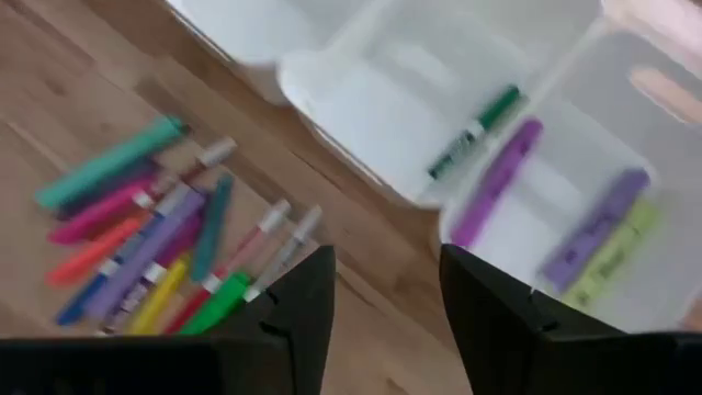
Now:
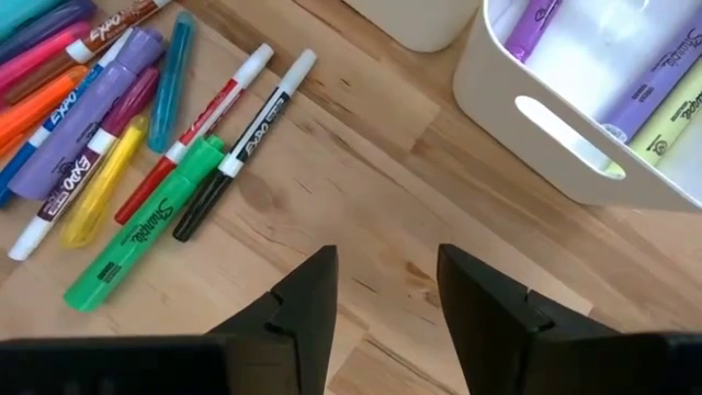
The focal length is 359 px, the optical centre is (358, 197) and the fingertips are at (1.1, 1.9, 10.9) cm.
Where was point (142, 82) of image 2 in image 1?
[189, 227]
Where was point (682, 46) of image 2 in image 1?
[599, 222]
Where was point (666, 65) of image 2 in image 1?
[587, 235]
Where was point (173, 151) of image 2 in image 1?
[209, 283]
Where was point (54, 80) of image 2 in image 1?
[124, 222]
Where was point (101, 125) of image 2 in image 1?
[156, 260]
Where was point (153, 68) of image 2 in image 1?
[198, 217]
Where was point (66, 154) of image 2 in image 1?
[128, 281]
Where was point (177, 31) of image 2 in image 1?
[218, 190]
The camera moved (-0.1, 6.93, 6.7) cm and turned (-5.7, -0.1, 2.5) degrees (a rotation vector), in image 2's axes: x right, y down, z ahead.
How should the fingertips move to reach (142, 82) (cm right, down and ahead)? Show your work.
In image 1: (189, 227)
Lens distortion: small
With the camera's turn undone = (189, 227) rotated by (5.7, 0.1, -2.5) degrees = (191, 199)
Shift in y = 199 - 82 = 117 px
Pixels from centre = 199 - 197 = 2 px
Depth = (focal length * move down - pixels from centre * move ahead) / shift = (359 * 6.93 - 2 * 6.7) / 117 = (2487.87 - 13.4) / 117 = 2474.47 / 117 = 21.1 cm
Right of the camera ~ -12.9 cm
Down from the camera ~ -6.9 cm
Offset = (right, down, depth) - fingertips = (-12.9, -6.9, 21.1) - (1.1, 1.9, 10.9) = (-14.0, -8.8, 10.2) cm
If I closed now, would that point be between the fingertips? no
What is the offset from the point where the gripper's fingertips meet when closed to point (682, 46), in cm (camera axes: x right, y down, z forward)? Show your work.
In image 1: (599, 222)
Lens distortion: small
With the camera's turn undone = (599, 222) rotated by (5.7, 0.1, -2.5) degrees = (600, 176)
Shift in y = 176 - 46 = 130 px
Pixels from centre = 176 - 197 = -21 px
Depth = (focal length * move down - pixels from centre * move ahead) / shift = (359 * 6.93 - (-21) * 6.7) / 130 = (2487.87 - (-140.7)) / 130 = 2628.57 / 130 = 20.2 cm
Right of the camera ~ 18.4 cm
Down from the camera ~ -8.6 cm
Offset = (right, down, depth) - fingertips = (18.4, -8.6, 20.2) - (1.1, 1.9, 10.9) = (17.3, -10.5, 9.3) cm
If I closed now, would that point be between the fingertips? no
